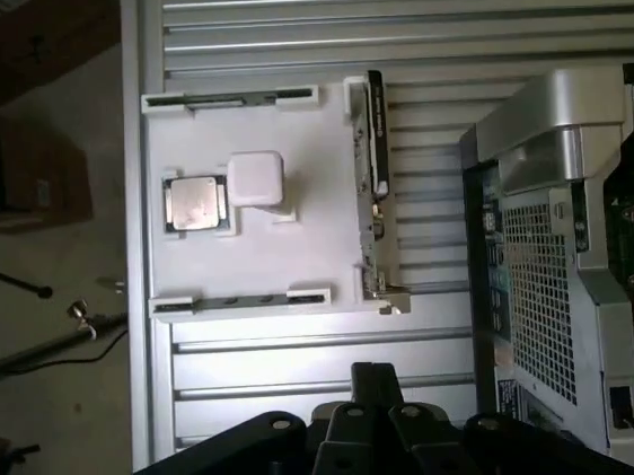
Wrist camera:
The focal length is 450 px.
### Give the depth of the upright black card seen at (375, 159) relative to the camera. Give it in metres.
0.31 m

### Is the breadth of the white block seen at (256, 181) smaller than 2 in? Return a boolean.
true

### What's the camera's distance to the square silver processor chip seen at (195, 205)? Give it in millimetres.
366 mm

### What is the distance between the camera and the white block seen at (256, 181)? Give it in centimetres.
24 cm

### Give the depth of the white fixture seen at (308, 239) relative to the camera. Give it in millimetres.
376 mm

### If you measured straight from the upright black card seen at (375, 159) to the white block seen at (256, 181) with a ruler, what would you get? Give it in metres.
0.10 m

